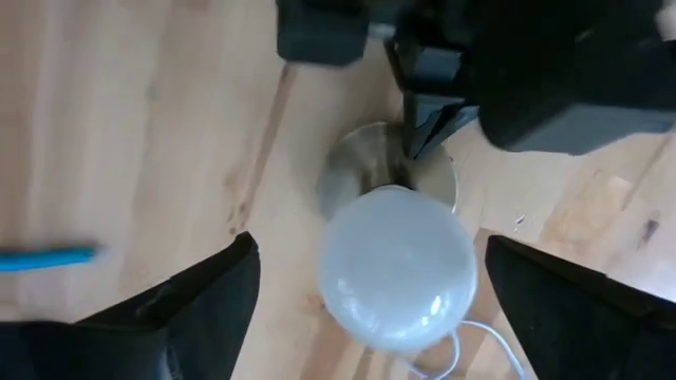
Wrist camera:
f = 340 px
Is the robot's tool lined up with the white bulb, allowing 0.8in of error? Write 1 for yes and 0 for no. -> 1
